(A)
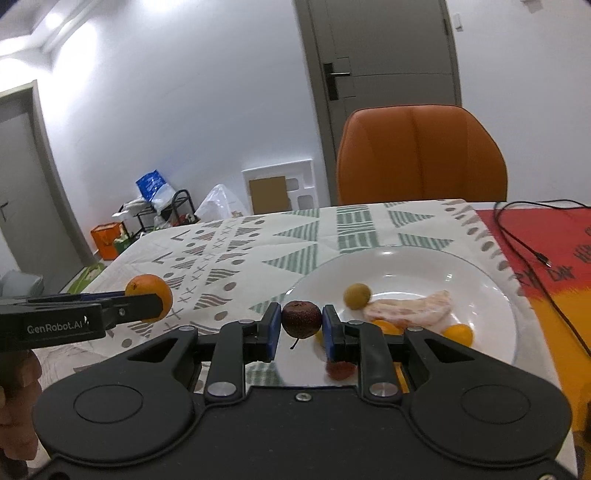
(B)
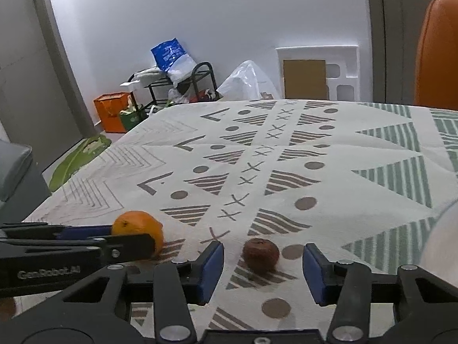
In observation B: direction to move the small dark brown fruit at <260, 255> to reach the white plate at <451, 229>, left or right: right
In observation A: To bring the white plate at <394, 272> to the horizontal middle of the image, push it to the left.
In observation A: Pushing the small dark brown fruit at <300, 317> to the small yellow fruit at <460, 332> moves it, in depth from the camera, farther
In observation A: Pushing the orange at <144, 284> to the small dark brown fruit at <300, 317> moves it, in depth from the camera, closer
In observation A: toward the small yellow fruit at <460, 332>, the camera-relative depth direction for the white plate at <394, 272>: closer
